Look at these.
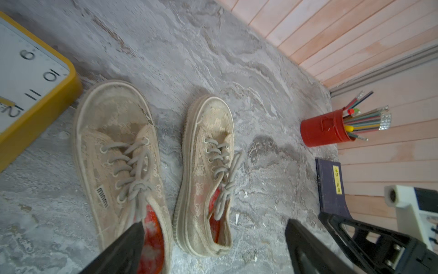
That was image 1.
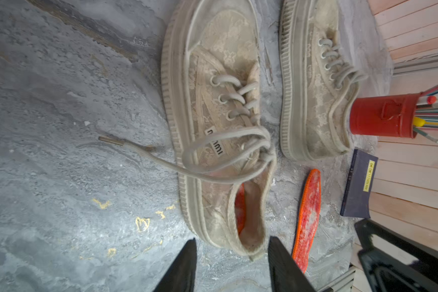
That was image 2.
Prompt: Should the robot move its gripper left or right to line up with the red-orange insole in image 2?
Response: right

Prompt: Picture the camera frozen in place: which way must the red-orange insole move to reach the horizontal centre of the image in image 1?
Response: right

